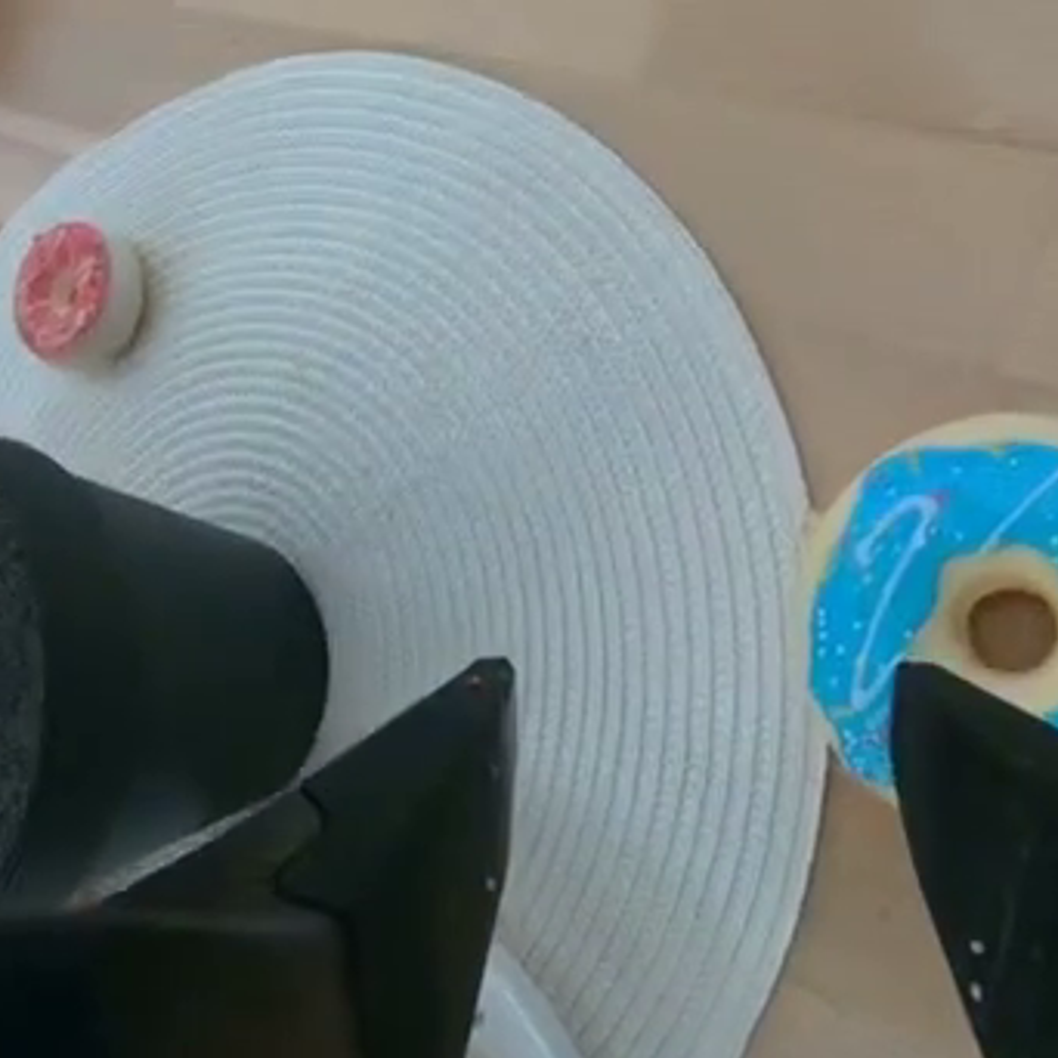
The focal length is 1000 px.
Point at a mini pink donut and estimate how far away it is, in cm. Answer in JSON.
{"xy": [81, 295], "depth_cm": 31.7}
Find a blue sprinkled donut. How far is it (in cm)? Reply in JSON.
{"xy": [1016, 505], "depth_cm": 18.5}
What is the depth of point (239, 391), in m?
0.31
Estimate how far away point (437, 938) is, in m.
0.08
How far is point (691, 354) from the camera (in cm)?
24.4
